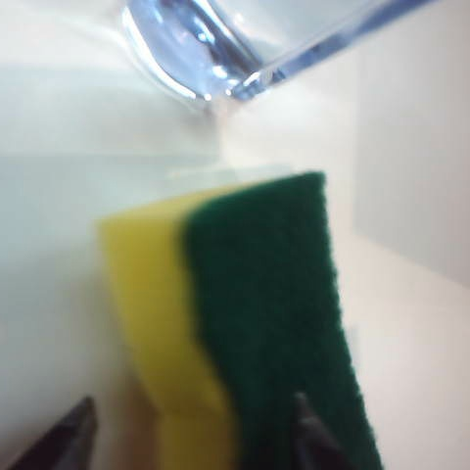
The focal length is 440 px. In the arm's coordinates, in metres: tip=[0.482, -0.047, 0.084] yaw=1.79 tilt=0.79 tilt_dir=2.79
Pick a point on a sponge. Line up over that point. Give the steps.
Sponge: pixel (238, 324)
Going straight down, the gripper lands at: (137, 380)
Error right in the picture ≈ 0.022 m
Error up in the picture ≈ 0.017 m
Picture right, in the arm's axes = (cos(yaw), sin(yaw)) = (cos(1.79), sin(1.79)) = (-0.217, 0.976)
Picture up, in the arm's axes = (-sin(yaw), cos(yaw)) = (-0.976, -0.217)
Move = error right · picture right + error up · picture up = 0.022 · (-0.217, 0.976) + 0.017 · (-0.976, -0.217) = (-0.021, 0.018) m
Goal = tip + move = (0.482, -0.047) + (-0.021, 0.018) = (0.461, -0.029) m
Length of the move = √((-0.021)² + 0.018²) = 0.028 m
Already lined up (within 0.02 m)? 0.028 ≥ 0.02, so no
